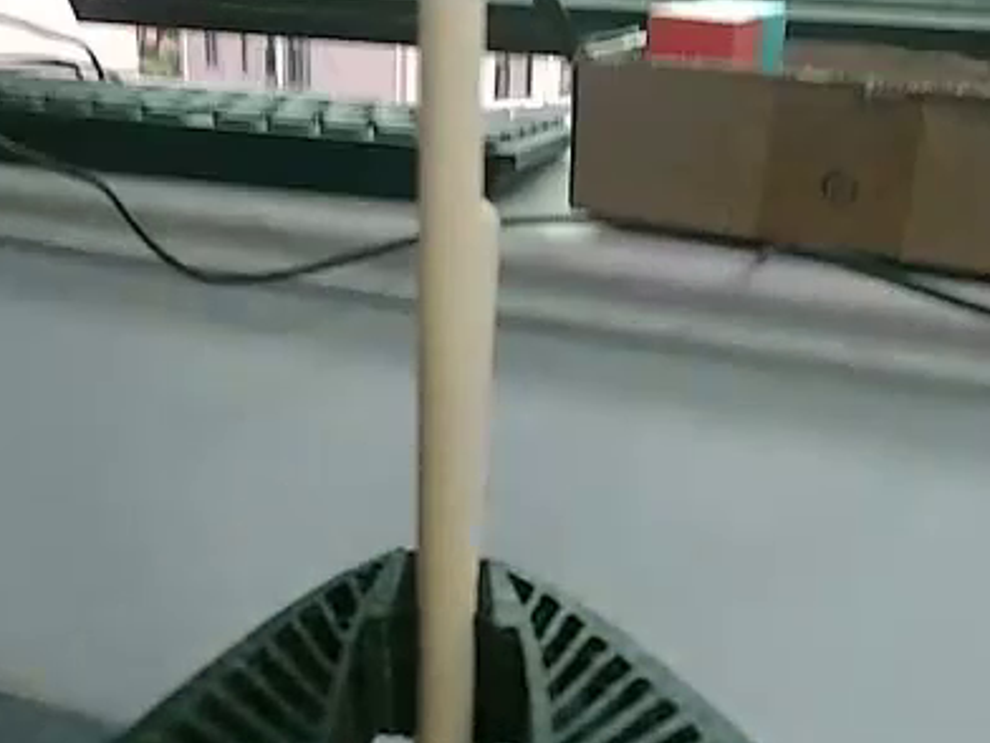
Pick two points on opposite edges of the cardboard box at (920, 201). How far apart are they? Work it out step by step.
Actual span ≈ 4.7 cm
Edges: (915, 266), (931, 92)
Apparent span = √((931 - 915)² + (266 - 92)²) = 175 px
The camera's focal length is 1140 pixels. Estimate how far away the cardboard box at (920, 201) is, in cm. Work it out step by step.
Distance from the camera = focal length × actual span / apparent span = 1140 × 4.7 / 175 = 30.6 cm
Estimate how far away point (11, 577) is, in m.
0.536
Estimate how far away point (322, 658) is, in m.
0.107
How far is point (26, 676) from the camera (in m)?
0.556
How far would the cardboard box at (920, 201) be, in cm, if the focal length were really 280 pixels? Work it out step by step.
Distance from the camera = focal length × actual span / apparent span = 280 × 4.7 / 175 = 7.5 cm
